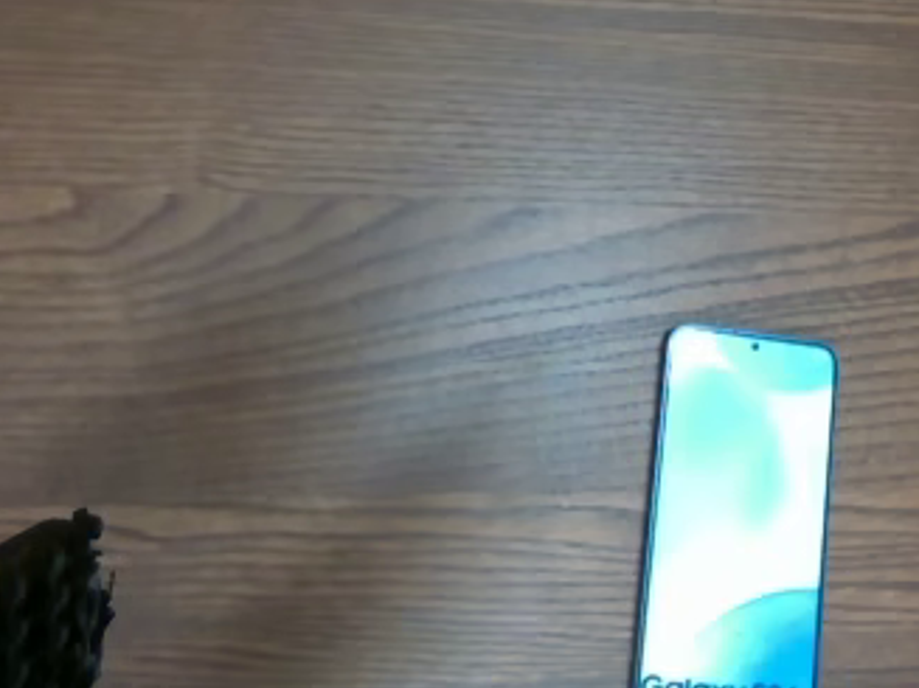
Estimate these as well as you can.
Operator: Would a 46 cm advance of the TCP along its approach vector fall short of the phone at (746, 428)? Format: JSON
Robot: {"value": false}
Operator: How far do I need to slide sideways to line up with the phone? Use centimeters. Format: JSON Positive means right.
Robot: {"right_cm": 8.6}
